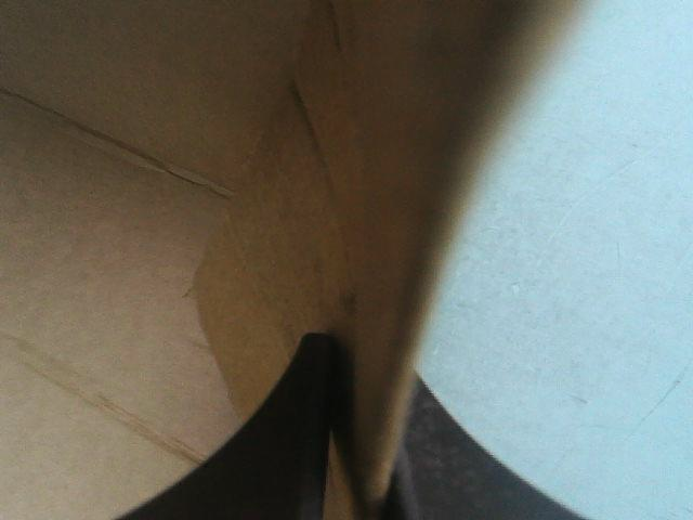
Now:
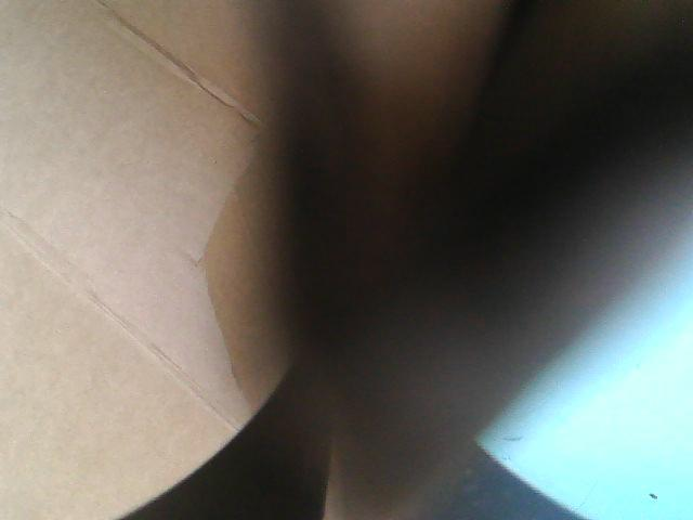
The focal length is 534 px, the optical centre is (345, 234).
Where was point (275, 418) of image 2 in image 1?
on the gripper
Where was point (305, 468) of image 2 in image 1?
on the gripper
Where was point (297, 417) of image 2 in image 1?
on the gripper
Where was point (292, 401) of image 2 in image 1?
on the gripper
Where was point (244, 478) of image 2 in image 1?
on the gripper
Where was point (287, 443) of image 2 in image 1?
on the gripper
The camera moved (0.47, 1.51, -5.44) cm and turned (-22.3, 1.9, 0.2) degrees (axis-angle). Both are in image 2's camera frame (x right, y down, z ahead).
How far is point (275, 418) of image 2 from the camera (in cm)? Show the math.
Match in image 1: it moves with the camera, so can't triangulate
Depth by eye: about 8.4 cm
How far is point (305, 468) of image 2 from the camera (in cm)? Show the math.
Match in image 1: it moves with the camera, so can't triangulate
Depth by eye: about 7.1 cm
